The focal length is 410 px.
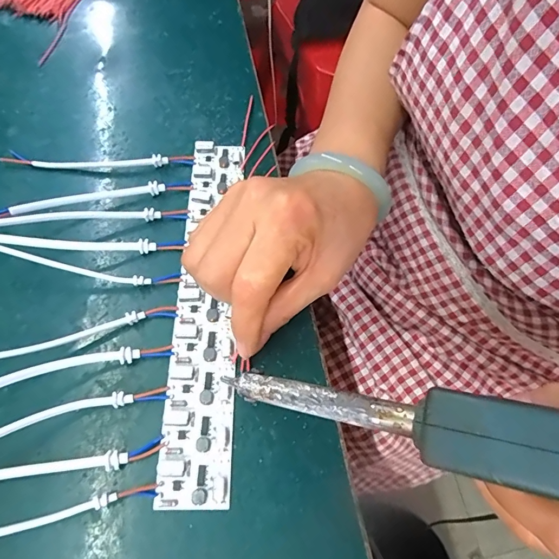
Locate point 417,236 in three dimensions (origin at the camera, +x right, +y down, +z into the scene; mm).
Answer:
(109, -34, 320)

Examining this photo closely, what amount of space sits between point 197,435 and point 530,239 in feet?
0.649

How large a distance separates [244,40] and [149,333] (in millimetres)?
287

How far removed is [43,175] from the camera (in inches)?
11.49

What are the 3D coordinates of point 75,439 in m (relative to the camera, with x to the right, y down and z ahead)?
(-0.109, 0.085, 0.216)

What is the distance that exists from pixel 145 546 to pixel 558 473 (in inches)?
7.11

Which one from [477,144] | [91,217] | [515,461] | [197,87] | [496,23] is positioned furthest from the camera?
[197,87]

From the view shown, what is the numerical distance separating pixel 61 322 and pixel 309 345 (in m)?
0.151

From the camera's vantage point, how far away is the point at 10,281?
0.258 metres

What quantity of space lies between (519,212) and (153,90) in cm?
28.7

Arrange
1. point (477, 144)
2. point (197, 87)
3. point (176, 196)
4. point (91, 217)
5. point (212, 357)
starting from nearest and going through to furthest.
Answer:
point (477, 144) < point (212, 357) < point (91, 217) < point (176, 196) < point (197, 87)

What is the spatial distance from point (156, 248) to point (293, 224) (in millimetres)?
117

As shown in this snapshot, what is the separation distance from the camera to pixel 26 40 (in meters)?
0.355

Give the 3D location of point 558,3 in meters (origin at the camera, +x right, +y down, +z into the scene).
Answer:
(0.110, -0.108, 0.159)

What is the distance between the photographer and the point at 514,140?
18.6 cm

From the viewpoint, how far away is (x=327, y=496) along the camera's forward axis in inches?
8.30

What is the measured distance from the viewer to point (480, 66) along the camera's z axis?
191 millimetres

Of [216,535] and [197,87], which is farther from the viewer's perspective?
[197,87]

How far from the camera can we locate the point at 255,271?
0.195 m

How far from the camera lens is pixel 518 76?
176 mm

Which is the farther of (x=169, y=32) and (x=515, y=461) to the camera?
(x=169, y=32)

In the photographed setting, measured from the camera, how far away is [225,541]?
0.651 feet

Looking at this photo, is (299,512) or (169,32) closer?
(299,512)
